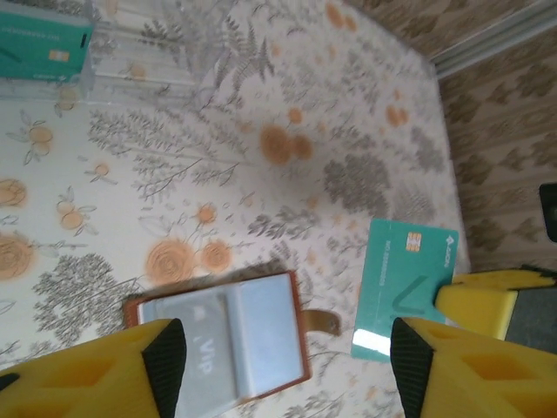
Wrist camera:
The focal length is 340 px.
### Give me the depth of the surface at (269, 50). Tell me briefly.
Approximately 15.5 inches.

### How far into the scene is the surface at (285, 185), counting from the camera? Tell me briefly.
I'd say 14.6 inches.

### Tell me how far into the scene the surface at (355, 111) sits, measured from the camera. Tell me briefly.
The surface at (355, 111) sits about 19.4 inches away.

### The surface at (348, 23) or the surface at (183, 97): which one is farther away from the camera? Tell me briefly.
Looks like the surface at (348, 23).

